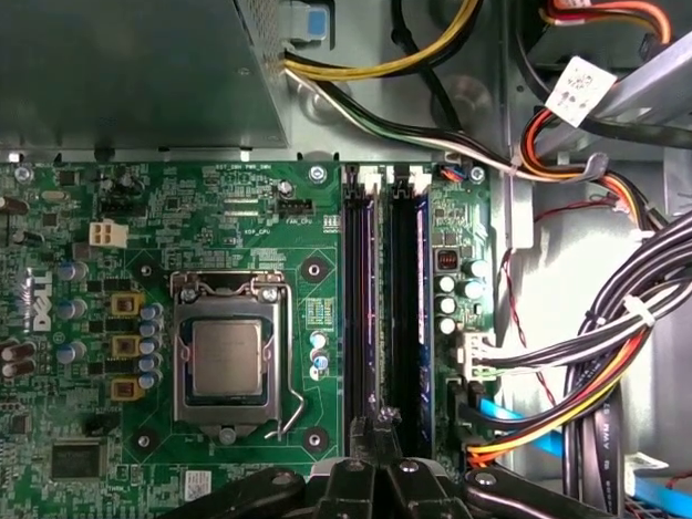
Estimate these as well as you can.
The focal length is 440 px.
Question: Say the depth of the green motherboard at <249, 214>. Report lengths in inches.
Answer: 7.8

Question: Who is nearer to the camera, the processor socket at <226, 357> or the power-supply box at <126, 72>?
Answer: power-supply box

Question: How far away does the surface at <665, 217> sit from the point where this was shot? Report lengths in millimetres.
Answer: 164

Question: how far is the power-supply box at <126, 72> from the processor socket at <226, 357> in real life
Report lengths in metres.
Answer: 0.115

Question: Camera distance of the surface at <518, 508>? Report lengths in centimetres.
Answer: 8.8

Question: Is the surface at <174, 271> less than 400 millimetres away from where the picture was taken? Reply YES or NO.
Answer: YES

